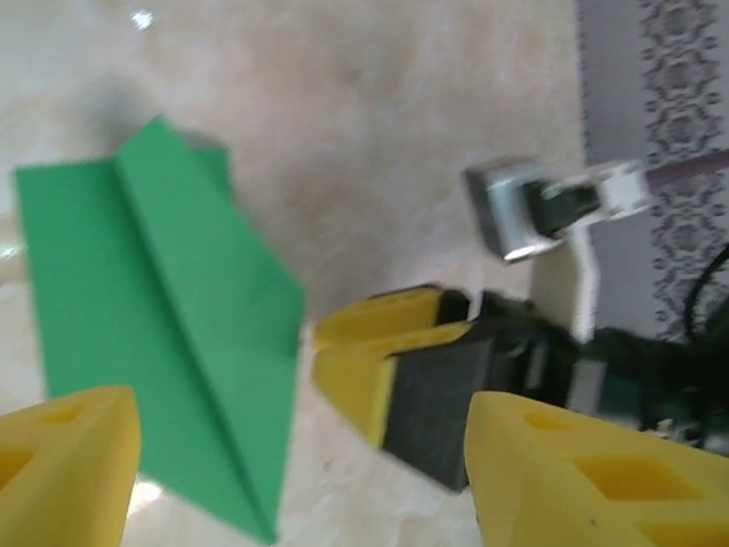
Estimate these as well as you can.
lateral correction for the green sheet at (164, 298) = 0.058 m left.
